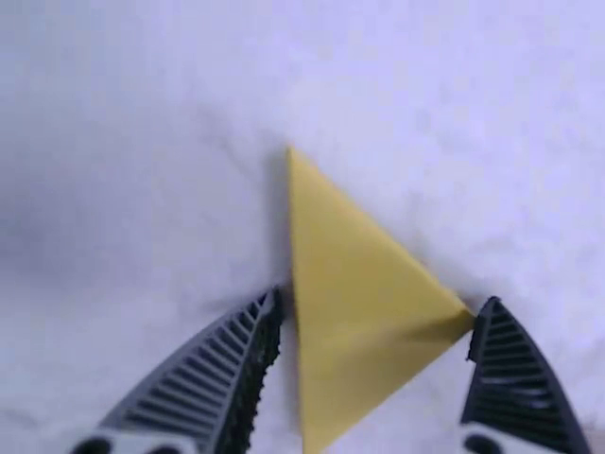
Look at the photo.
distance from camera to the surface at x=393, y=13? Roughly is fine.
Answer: roughly 4 inches
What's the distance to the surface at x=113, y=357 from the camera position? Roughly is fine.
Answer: roughly 5 inches
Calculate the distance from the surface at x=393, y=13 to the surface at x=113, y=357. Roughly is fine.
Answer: roughly 5 inches
